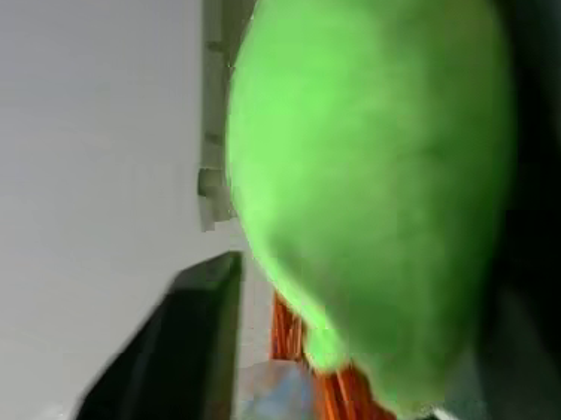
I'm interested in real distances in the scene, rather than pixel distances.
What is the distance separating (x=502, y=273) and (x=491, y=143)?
1.8 centimetres

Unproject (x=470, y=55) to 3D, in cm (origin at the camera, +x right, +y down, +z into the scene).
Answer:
(2.5, -2.0, 7.6)

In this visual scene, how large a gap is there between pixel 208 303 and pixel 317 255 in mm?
16

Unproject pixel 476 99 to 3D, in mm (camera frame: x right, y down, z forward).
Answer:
(25, -14, 74)

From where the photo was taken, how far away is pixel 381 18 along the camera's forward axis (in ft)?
0.246

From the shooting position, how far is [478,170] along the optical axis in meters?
0.073

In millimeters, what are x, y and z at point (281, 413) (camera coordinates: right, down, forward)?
(1, 129, 367)

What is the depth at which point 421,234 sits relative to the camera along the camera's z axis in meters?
0.071

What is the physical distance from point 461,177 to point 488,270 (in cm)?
1.6

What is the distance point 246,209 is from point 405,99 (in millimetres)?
29

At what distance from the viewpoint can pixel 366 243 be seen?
0.073 meters

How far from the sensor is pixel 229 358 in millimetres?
82

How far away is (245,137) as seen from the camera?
0.291 ft

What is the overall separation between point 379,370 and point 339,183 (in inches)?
0.97

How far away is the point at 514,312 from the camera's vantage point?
7.4 cm

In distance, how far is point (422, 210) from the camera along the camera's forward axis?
7.1 cm

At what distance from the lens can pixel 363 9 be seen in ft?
0.250

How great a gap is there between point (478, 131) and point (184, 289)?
0.143ft
